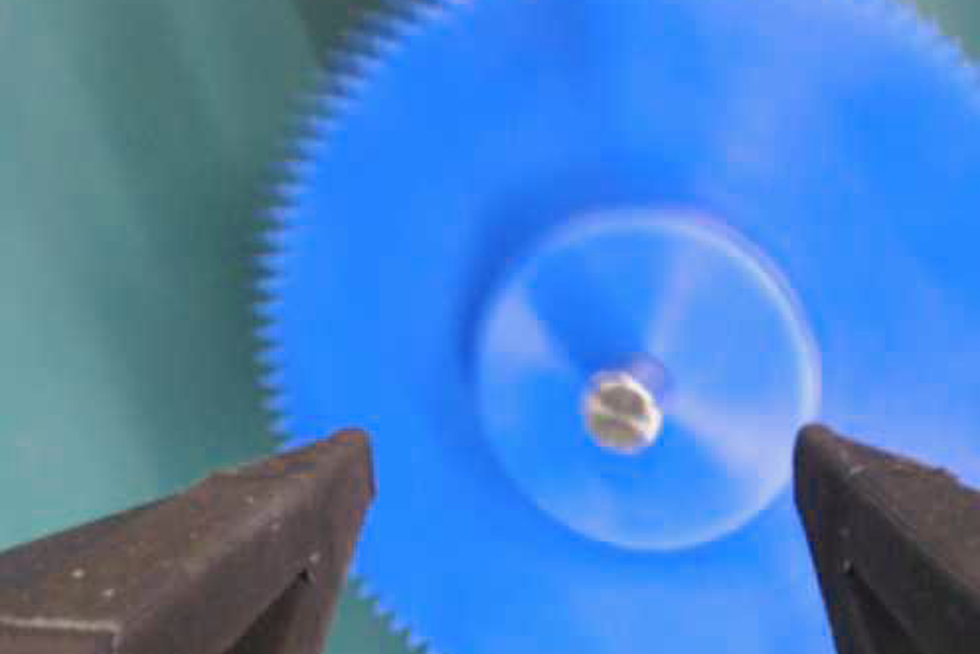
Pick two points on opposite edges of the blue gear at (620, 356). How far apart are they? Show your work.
Real span ≈ 15.3 cm
Opposite edges: (364, 586), (958, 53)
Apparent span = sqrt((958 - 364)^2 + (586 - 53)^2) = 798 px
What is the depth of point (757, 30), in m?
0.213
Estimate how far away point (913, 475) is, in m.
0.134
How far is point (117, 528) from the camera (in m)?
0.121
